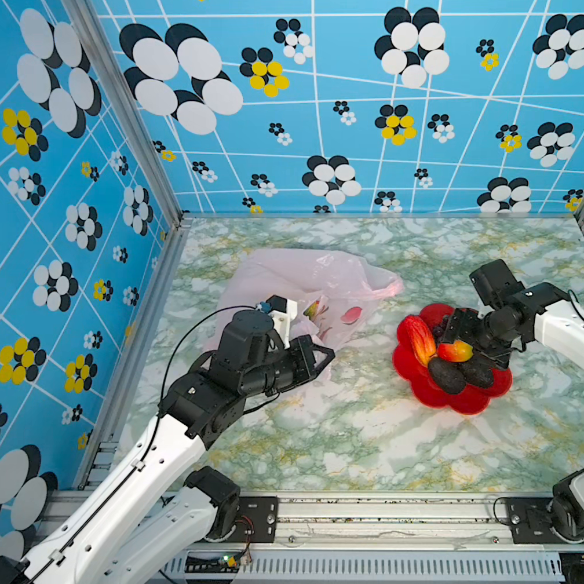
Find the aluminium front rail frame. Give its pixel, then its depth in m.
(340, 539), 0.739 m
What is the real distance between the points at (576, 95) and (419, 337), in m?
0.666
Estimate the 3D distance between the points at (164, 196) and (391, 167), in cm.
64.0
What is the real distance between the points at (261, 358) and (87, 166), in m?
0.605
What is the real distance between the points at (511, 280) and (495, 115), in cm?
50.6
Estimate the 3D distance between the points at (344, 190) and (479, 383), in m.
0.628
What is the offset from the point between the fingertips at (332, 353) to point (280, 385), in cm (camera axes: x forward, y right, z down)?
-10.4, -7.4, 2.4
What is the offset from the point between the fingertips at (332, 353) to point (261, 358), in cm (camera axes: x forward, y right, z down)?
-15.8, -9.1, -2.9
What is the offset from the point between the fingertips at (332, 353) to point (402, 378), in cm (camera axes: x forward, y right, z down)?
13.8, 13.7, 8.3
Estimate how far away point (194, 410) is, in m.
0.514
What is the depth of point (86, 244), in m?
0.878
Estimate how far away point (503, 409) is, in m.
0.879
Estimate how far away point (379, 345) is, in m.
0.978
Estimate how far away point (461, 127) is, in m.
1.059
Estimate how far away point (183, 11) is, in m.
0.848
